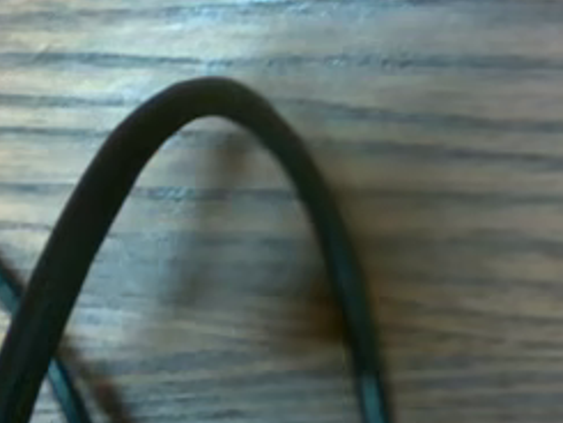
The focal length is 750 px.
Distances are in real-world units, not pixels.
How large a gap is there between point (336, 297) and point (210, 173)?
29 millimetres

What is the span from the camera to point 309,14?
0.400 ft

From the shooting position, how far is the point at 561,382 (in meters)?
0.13

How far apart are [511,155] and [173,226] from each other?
2.10 inches

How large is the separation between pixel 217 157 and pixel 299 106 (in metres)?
0.01

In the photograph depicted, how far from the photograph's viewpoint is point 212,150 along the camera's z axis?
12.4 centimetres

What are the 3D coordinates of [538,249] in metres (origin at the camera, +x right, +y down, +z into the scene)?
(0.039, 0.006, 0.127)

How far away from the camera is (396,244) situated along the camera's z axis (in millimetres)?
126

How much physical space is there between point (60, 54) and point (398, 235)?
6.3 centimetres

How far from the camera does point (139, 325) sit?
0.13 meters

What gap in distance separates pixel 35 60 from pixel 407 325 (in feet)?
0.25

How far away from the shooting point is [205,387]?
0.13m

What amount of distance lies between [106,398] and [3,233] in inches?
1.37

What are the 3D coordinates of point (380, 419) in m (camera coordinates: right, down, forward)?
(0.016, 0.035, 0.128)

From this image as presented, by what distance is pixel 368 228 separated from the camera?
12.6 cm

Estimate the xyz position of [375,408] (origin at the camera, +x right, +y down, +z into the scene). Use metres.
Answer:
(0.015, 0.033, 0.128)

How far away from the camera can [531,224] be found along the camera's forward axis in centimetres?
12.6

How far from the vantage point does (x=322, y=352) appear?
128 millimetres
